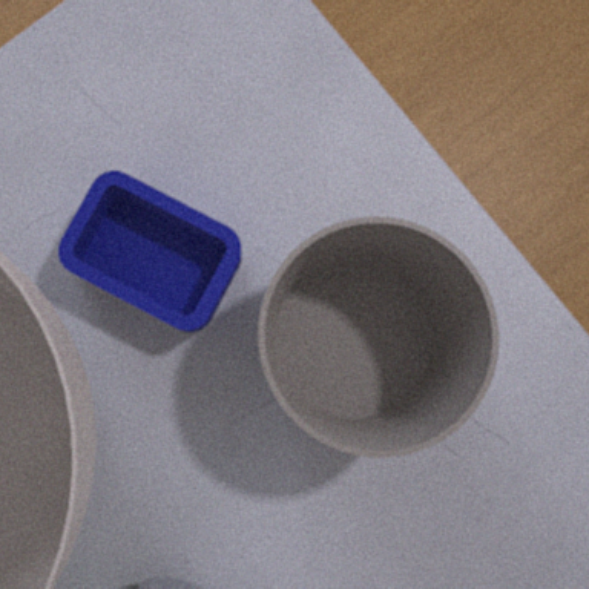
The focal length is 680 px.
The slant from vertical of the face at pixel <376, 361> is 90°.
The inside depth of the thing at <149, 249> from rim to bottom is 25 millimeters.
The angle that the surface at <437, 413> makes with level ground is 84°.
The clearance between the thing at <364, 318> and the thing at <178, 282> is 24 millimeters.
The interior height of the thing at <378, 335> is 68 millimeters.
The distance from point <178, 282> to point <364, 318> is 102 millimeters.
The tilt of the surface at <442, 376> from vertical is 8°.
